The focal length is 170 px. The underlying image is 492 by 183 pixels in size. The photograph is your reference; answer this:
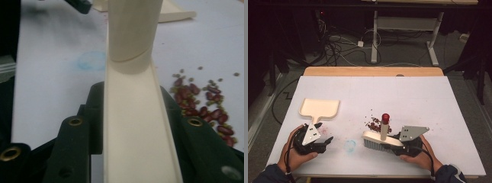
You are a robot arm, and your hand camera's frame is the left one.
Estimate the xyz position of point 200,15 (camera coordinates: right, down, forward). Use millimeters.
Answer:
(161, -157, 350)

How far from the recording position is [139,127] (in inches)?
2.95

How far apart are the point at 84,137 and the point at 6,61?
4.741 ft

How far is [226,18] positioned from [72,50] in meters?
0.315

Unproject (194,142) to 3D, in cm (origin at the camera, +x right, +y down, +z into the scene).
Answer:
(2.7, 1.9, 6.2)

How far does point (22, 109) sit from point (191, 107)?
185 mm

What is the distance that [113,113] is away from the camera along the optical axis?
8.0cm

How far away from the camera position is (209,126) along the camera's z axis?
7.2 centimetres

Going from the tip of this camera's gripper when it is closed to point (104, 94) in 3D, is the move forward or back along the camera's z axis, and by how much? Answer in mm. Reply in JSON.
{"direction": "back", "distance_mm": 25}

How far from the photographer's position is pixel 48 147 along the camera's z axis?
0.068 meters

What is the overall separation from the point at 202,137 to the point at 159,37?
246mm

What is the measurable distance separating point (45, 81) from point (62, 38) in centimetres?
10.0

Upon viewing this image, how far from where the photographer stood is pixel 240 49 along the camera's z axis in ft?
0.892

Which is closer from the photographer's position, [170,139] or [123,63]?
[170,139]

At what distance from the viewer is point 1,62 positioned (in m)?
1.186

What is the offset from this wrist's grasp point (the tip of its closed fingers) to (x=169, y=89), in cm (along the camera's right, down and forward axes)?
(5.5, -0.9, 9.2)

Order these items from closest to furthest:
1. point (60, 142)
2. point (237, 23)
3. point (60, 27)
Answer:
1. point (60, 142)
2. point (60, 27)
3. point (237, 23)

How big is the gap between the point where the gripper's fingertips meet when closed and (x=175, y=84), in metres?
0.116

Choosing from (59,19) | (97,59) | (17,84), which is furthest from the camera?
(59,19)

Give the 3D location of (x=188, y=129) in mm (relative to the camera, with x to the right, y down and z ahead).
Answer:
(27, 16, 69)

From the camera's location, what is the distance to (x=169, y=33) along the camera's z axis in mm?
295

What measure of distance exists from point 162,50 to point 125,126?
8.23 inches

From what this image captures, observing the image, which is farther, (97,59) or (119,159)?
(97,59)

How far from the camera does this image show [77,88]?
197mm

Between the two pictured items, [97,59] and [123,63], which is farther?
[97,59]

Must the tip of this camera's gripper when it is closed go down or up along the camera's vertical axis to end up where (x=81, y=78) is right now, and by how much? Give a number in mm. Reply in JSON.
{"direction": "up", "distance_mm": 22}

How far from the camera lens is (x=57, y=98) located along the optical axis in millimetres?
186
